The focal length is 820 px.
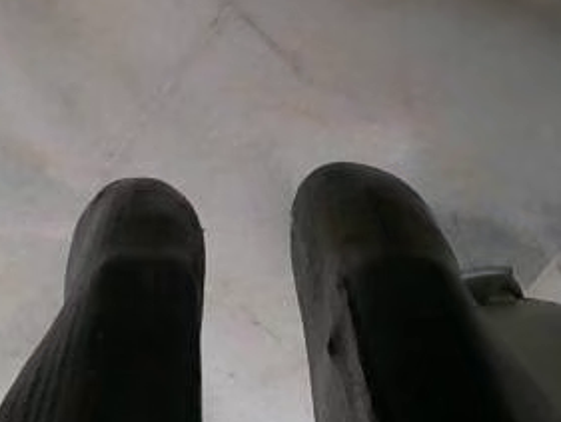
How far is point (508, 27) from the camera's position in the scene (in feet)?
2.130

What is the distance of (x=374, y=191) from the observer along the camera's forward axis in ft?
0.290

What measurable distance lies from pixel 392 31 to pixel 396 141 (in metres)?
0.087

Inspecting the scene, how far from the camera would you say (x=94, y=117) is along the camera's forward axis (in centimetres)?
65.2

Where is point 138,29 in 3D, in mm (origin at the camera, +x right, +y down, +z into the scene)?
(-115, -147, 646)

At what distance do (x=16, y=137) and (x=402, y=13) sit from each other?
1.076 ft

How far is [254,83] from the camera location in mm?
651

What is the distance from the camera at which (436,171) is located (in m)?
0.655

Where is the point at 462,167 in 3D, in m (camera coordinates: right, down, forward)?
(0.140, -0.035, 0.655)

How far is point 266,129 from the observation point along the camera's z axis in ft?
2.143

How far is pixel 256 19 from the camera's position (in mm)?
658

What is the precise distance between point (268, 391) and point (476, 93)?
28.8cm

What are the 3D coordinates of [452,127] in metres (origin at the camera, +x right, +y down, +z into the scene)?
(0.133, -0.066, 0.653)

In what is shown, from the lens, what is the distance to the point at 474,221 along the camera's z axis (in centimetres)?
65.8

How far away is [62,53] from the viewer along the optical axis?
0.648 metres
